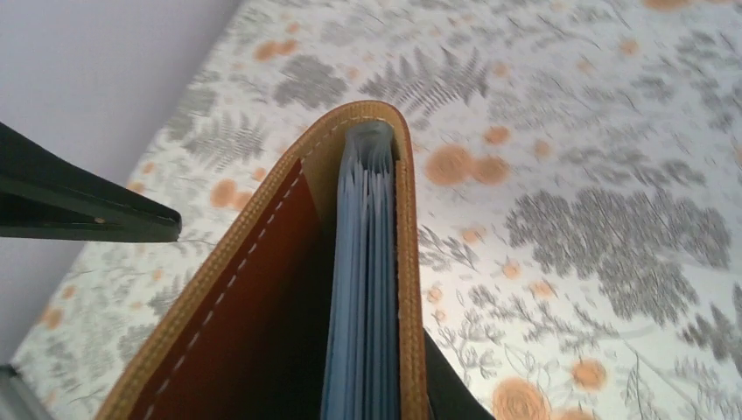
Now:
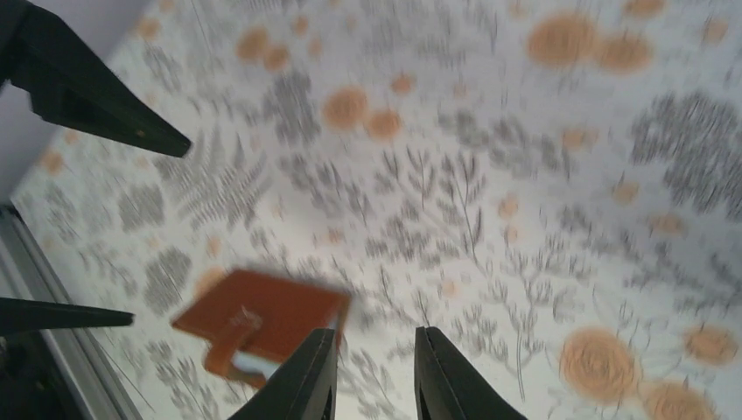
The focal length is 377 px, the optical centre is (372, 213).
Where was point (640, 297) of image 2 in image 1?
[537, 349]
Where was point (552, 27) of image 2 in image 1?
[441, 157]
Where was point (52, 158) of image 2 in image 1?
[52, 315]
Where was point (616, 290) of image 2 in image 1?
[520, 347]
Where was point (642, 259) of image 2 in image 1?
[532, 319]
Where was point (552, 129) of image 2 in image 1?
[454, 232]
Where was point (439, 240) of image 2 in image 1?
hidden
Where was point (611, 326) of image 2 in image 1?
[522, 376]
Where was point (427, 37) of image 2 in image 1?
hidden
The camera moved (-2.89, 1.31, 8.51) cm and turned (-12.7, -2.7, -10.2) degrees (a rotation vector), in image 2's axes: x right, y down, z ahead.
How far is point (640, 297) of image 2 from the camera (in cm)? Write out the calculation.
In image 1: (537, 349)
Lens distortion: small
Corrected for the turn = (537, 349) rotated by (12.7, 2.7, 10.2) degrees = (529, 289)
Parallax in x = 529 - 640 = -111 px
Pixels from centre = 529 - 372 = 157 px
Depth = (focal length * move right - pixels from centre * move ahead) / parallax = (377 * (-2.89) - 157 * 8.51) / (-111) = (-1089.53 - 1336.07) / (-111) = -2425.6 / (-111) = 21.9 cm
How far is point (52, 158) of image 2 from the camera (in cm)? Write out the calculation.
In image 1: (52, 315)
Lens distortion: small
Corrected for the turn = (52, 315) rotated by (12.7, 2.7, 10.2) degrees = (82, 174)
Parallax in x = 82 - 52 = 30 px
Pixels from centre = 82 - 372 = -290 px
Depth = (focal length * move right - pixels from centre * move ahead) / parallax = (377 * (-2.89) - (-290) * 8.51) / 30 = (-1089.53 - (-2467.9)) / 30 = 1378.37 / 30 = 45.9 cm
